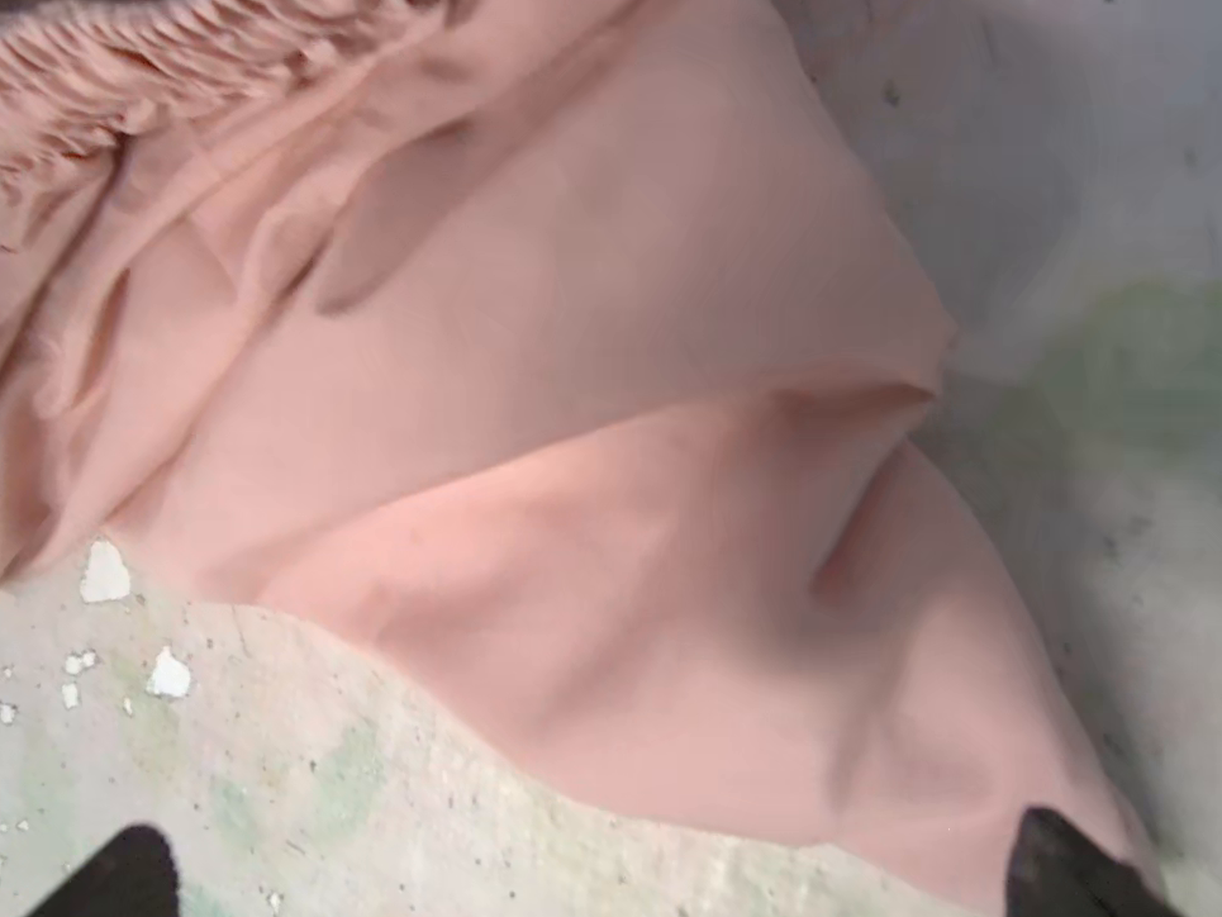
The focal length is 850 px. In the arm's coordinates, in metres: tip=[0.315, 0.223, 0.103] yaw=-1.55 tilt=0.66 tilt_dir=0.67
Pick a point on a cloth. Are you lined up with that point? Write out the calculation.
Cloth: at (374, 266)
Going straight down, the gripper lands at: (698, 708)
Gap right in the image ≈ -0.050 m
Gap up in the image ≈ 0.069 m
Image right, in the arm's axes = (cos(yaw), sin(yaw)) = (cos(-1.55), sin(-1.55)) = (0.021, -1.000)
Image up, in the arm's axes = (-sin(yaw), cos(yaw)) = (1.000, 0.021)
Move = gap right × image right + gap up × image up = -0.050 × (0.021, -1.000) + 0.069 × (1.000, 0.021) = (0.068, 0.051) m
Target = tip + move = (0.315, 0.223) + (0.068, 0.051) = (0.383, 0.274) m
Length of the move = √(0.068² + 0.051²) = 0.085 m
Lined up (within 0.02 m)? 0.085 ≥ 0.02, so no
